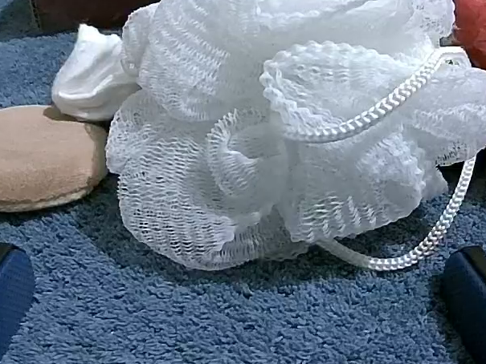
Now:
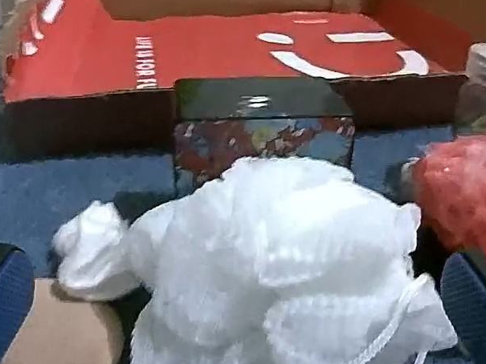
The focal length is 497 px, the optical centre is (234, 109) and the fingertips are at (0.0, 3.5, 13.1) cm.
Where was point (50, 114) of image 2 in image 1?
out of view
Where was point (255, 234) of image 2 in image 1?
out of view
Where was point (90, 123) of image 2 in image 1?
out of view
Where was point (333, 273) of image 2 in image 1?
[346, 15]
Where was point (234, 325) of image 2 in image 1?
[228, 89]
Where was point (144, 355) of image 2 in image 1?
[121, 135]
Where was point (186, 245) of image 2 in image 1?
[182, 1]
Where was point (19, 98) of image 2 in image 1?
out of view
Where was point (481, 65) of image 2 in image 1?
out of view
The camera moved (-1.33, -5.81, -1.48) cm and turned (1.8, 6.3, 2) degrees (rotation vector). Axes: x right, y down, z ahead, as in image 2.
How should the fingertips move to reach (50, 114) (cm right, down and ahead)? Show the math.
Match in image 1: out of view, so can't triangulate
Depth by eye ≈ 24.7 cm
Right of the camera ≈ -9.6 cm
Down from the camera ≈ 0.3 cm
Offset = (right, down, depth) − fingertips = (-9.6, 0.3, 24.7) − (0.0, 3.5, 13.1) = (-9.6, -3.2, 11.6) cm
Is that point where the fingertips would close? no
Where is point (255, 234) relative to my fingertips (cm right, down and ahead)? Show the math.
Match in image 1: out of view, so can't triangulate
Depth by eye ≈ 12.5 cm
Right of the camera = (x − centre x) × depth ÷ focal length = (255 − 234) × 12.5 ÷ 497 = 0.5 cm
Down from the camera = (y − centre y) × depth ÷ focal length = (234 − 109) × 12.5 ÷ 497 = 3.1 cm
Offset = (right, down, depth) − fingertips = (0.5, 3.1, 12.5) − (0.0, 3.5, 13.1) = (0.5, -0.4, -0.6) cm
Is that point where the fingertips would close? yes
